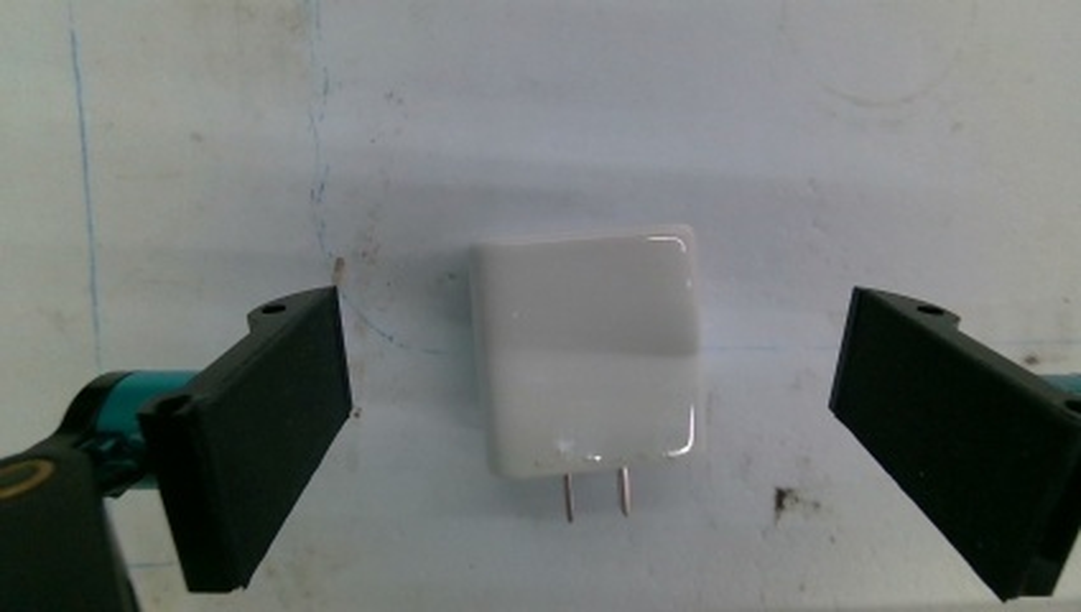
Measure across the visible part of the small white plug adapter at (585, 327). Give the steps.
Actual size ≈ 4.6 cm
Endpoints: (579, 239), (597, 470)
Size in the image = √((597 − 579)² + (470 − 239)²) = 232 px
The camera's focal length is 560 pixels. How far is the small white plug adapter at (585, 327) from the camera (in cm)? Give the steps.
Distance from the camera = focal length × actual size ÷ size in the image = 560 × 4.6 ÷ 232 = 11.1 cm
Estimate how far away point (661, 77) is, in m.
0.134
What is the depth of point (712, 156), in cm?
13.6
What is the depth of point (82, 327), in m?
0.129
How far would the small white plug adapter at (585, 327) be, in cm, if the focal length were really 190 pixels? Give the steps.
Distance from the camera = focal length × actual size ÷ size in the image = 190 × 4.6 ÷ 232 = 3.8 cm
